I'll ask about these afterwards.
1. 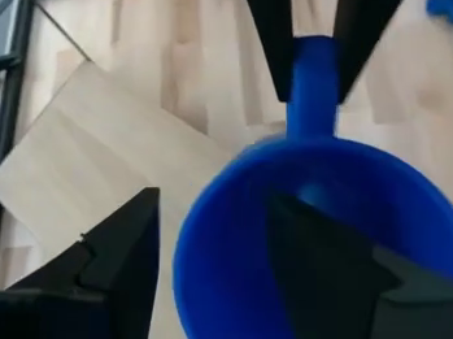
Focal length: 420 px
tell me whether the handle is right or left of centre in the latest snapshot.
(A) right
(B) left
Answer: A
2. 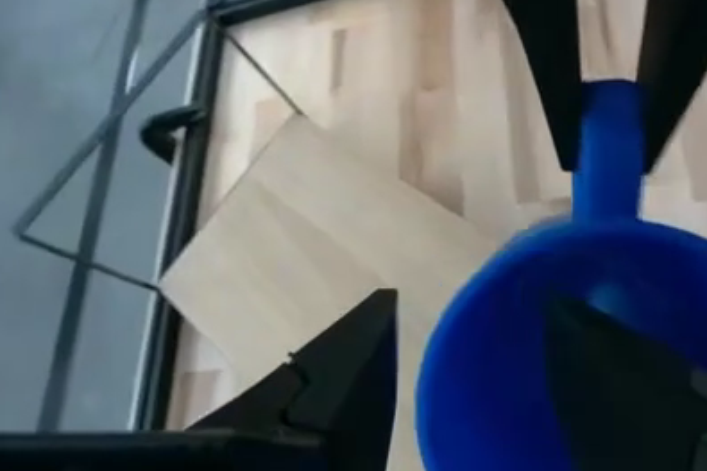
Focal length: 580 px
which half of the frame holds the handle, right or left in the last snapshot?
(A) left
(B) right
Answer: B
